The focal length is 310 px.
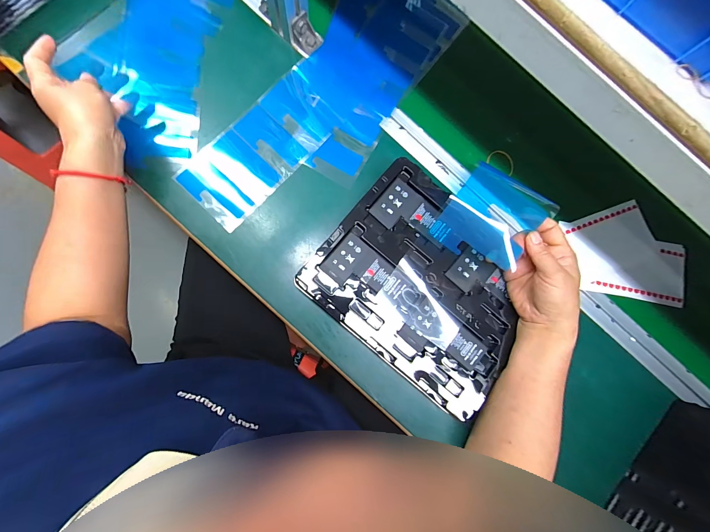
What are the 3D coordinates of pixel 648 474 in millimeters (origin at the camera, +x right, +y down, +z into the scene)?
(447, 317, 468)

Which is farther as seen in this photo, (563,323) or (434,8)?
(434,8)

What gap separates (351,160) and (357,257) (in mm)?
153

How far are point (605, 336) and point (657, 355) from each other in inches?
3.38

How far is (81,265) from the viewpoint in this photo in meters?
0.332

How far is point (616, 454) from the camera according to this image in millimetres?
439

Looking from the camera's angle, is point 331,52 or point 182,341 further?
point 182,341

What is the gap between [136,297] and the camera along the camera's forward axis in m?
0.544

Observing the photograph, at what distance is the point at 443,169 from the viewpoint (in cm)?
46.6

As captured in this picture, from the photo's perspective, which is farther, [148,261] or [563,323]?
[148,261]

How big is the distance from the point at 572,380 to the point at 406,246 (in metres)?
0.326

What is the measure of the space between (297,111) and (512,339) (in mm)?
425

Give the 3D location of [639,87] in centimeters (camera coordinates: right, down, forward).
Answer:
(22.2, -13.9, 24.0)

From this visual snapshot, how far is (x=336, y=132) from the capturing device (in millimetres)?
449

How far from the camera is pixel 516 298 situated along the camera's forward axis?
38.0cm

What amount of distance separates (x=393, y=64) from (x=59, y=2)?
0.487 m

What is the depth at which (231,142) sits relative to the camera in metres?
0.433

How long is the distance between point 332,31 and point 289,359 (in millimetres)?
579

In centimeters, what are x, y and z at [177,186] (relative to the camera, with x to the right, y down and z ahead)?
(-24.2, -10.8, 42.0)

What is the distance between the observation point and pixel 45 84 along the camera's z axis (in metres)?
0.327

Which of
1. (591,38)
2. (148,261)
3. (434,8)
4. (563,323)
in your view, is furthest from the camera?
(148,261)

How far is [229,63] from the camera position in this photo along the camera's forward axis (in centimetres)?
45.0

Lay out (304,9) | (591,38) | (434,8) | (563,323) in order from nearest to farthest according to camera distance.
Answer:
1. (591,38)
2. (563,323)
3. (304,9)
4. (434,8)
